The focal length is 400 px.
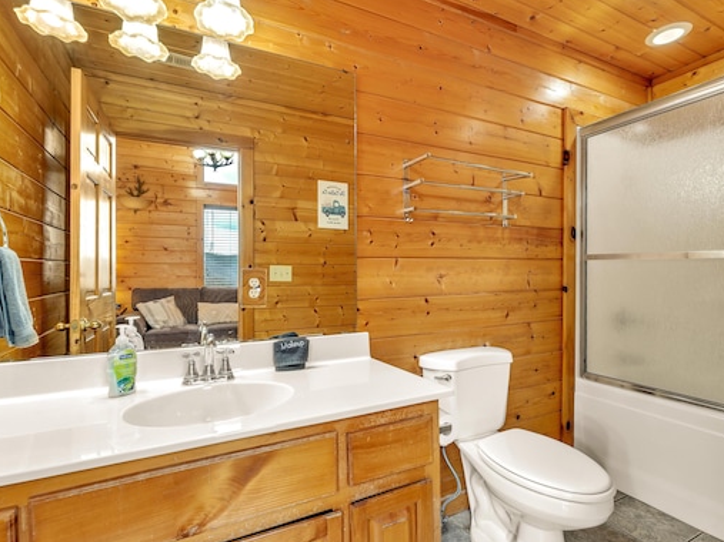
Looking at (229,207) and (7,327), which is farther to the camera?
(229,207)

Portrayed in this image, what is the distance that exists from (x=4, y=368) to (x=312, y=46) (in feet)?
4.76

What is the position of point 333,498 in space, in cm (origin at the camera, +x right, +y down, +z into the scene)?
(-7, 56, 98)

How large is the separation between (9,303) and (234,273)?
619mm

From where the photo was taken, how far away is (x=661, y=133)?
1.90 metres

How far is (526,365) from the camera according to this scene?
207 centimetres

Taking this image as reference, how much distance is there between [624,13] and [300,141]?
67.9 inches

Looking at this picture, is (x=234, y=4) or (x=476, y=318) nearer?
(x=234, y=4)

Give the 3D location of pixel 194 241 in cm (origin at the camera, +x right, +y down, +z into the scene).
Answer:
(-58, -10, 142)

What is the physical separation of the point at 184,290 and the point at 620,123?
2.19 meters

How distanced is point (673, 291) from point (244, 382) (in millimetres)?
1926

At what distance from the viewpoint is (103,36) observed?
126cm

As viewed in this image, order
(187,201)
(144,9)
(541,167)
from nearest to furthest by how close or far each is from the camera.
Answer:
1. (144,9)
2. (187,201)
3. (541,167)

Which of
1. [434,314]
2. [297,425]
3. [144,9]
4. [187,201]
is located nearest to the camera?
[297,425]

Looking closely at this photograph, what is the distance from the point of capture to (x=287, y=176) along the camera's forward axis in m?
1.54

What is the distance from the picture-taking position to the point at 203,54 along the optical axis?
54.1 inches

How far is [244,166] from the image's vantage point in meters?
1.48

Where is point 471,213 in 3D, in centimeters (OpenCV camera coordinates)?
(52, -27, 188)

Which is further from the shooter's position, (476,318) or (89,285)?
(476,318)

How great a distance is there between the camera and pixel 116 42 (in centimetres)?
127

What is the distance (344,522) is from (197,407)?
54cm

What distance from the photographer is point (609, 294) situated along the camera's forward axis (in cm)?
209

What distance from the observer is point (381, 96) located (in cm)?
169
